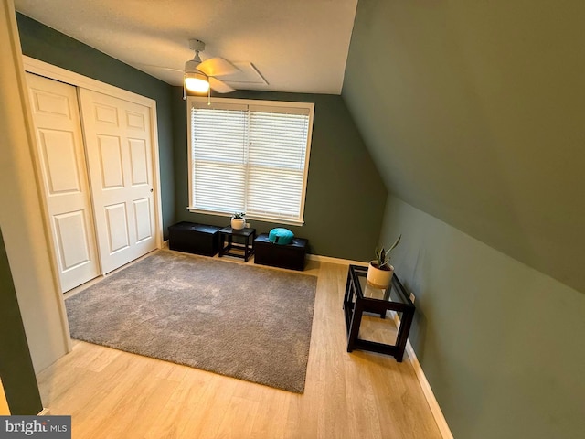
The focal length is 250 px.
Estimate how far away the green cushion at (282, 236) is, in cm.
339.3
